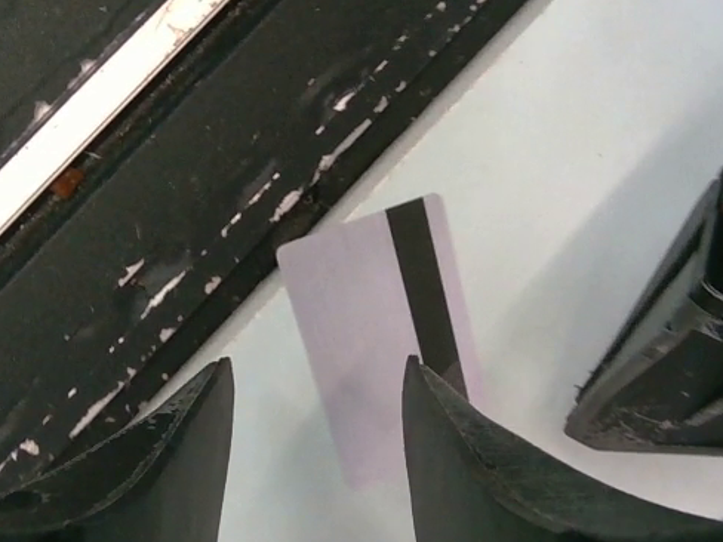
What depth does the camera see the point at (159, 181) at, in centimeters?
About 16.3 cm.
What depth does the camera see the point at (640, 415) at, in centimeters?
About 17.8 cm.
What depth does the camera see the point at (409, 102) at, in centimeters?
About 18.9 cm.
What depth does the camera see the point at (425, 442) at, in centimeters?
About 11.5 cm.
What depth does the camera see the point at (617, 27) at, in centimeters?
About 21.2 cm.
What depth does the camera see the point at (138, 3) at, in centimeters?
About 15.2 cm.
